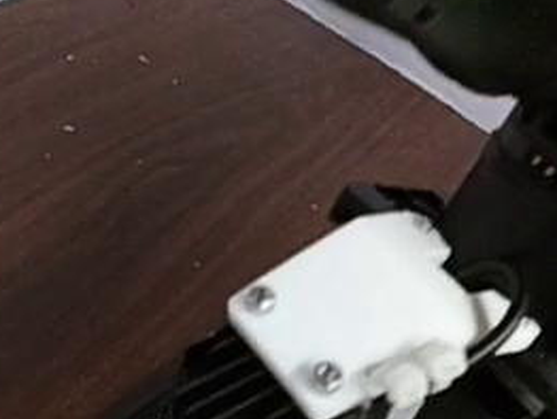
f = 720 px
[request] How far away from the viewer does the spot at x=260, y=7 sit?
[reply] 0.679 meters
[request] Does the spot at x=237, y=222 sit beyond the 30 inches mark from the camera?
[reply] No
